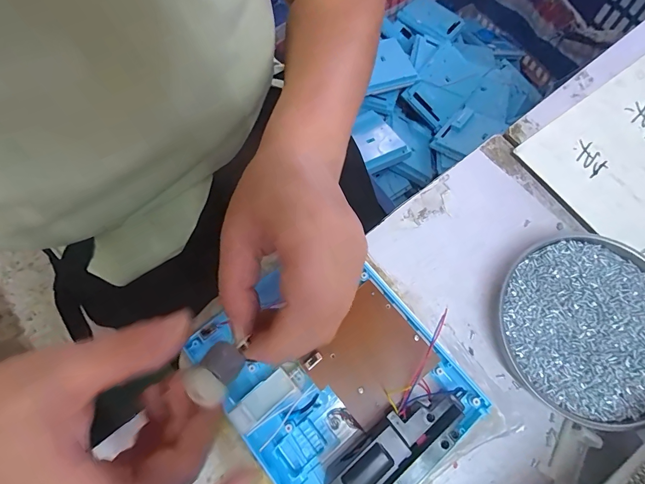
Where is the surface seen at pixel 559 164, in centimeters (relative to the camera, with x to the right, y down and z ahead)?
(21.3, -7.0, 31.1)

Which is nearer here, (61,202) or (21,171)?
(21,171)

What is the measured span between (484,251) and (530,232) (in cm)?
4.6

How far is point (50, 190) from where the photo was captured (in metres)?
0.209

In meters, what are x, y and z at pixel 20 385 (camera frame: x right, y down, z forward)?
(-0.121, 0.058, 0.153)

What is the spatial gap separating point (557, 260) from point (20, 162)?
13.80 inches

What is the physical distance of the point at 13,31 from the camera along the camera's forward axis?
0.532 ft

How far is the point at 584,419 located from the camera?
0.239m

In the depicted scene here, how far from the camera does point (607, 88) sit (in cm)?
33.7

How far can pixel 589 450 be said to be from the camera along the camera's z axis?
0.246m

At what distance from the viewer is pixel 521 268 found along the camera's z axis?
0.279 meters

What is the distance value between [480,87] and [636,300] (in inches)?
29.91

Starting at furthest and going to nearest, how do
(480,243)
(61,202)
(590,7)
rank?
(590,7) > (480,243) > (61,202)

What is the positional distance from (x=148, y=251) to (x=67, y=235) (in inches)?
4.31

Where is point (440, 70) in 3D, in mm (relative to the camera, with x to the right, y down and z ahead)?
(276, -401, 825)

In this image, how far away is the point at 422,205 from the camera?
315 millimetres

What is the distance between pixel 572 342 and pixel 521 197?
0.418 ft

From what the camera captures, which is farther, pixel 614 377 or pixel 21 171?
pixel 614 377

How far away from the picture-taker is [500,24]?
1109 mm

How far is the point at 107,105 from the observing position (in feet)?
0.641

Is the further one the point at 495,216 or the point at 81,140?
the point at 495,216

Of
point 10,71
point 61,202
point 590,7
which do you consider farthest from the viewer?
point 590,7

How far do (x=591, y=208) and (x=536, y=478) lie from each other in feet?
0.706
